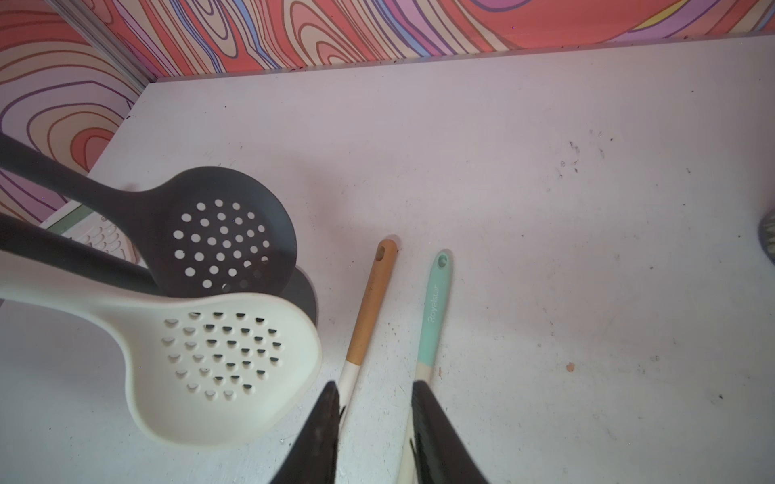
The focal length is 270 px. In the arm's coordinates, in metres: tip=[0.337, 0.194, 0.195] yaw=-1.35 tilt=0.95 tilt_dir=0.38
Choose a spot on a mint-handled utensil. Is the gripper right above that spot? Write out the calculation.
Mint-handled utensil: pixel (440, 281)
Going straight down, the gripper lands at: (418, 392)
Gap right in the picture ≈ 0.030 m
Gap up in the picture ≈ 0.098 m
Picture right, in the arm's axes = (cos(yaw), sin(yaw)) = (cos(-1.35), sin(-1.35)) = (0.219, -0.976)
Picture up, in the arm's axes = (-sin(yaw), cos(yaw)) = (0.976, 0.219)
Move = gap right × picture right + gap up × picture up = 0.030 × (0.219, -0.976) + 0.098 × (0.976, 0.219) = (0.102, -0.008) m
Target = tip + move = (0.337, 0.194) + (0.102, -0.008) = (0.439, 0.186) m
Length of the move = √(0.102² + (-0.008)²) = 0.102 m
Lined up (within 0.02 m)? 0.102 ≥ 0.02, so no
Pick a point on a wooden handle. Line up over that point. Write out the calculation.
Wooden handle: pixel (383, 264)
Going straight down, the gripper lands at: (418, 392)
Gap right in the picture ≈ -0.028 m
Gap up in the picture ≈ 0.115 m
Picture right, in the arm's axes = (cos(yaw), sin(yaw)) = (cos(-1.35), sin(-1.35)) = (0.219, -0.976)
Picture up, in the arm's axes = (-sin(yaw), cos(yaw)) = (0.976, 0.219)
Move = gap right × picture right + gap up × picture up = -0.028 × (0.219, -0.976) + 0.115 × (0.976, 0.219) = (0.106, 0.053) m
Target = tip + move = (0.337, 0.194) + (0.106, 0.053) = (0.443, 0.247) m
Length of the move = √(0.106² + 0.053²) = 0.119 m
Already lined up (within 0.02 m)? 0.119 ≥ 0.02, so no
